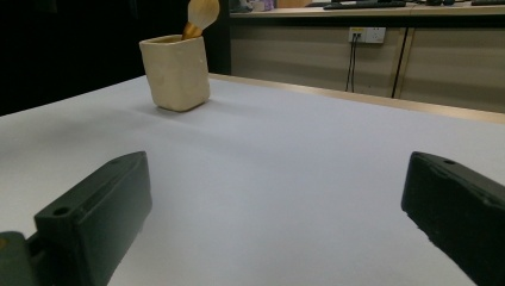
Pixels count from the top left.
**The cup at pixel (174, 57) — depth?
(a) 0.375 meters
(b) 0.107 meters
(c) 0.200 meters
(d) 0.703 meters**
a

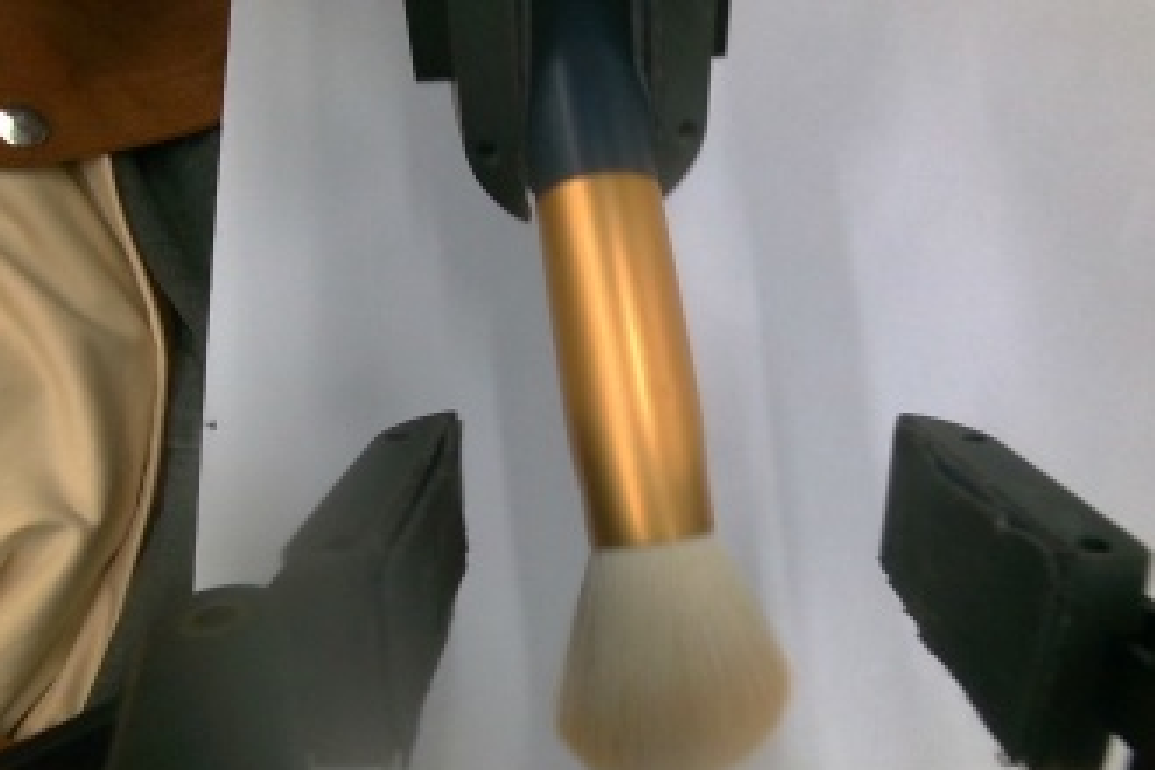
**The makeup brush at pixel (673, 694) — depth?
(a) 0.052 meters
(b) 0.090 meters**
b

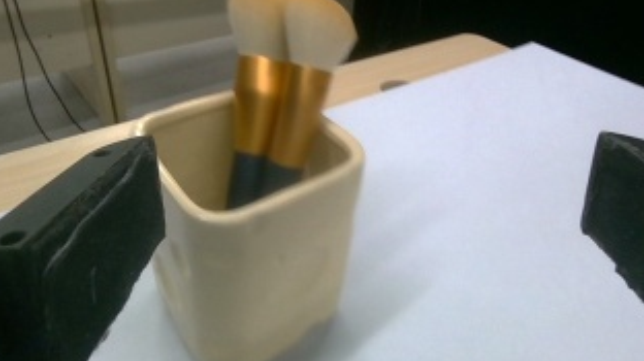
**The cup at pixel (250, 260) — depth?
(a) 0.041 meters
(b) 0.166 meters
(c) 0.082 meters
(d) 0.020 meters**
b

